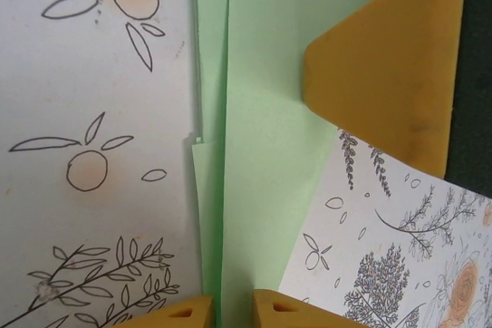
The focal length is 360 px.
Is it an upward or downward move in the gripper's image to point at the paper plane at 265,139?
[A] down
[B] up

[B]

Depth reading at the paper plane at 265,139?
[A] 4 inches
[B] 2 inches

[A]

